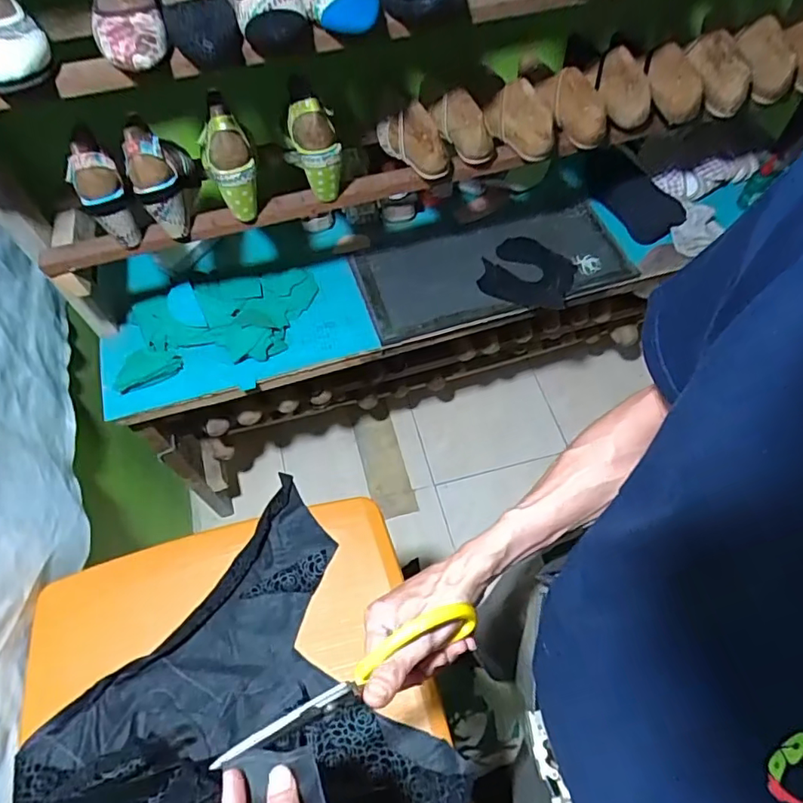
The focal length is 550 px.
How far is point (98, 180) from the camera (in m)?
0.770
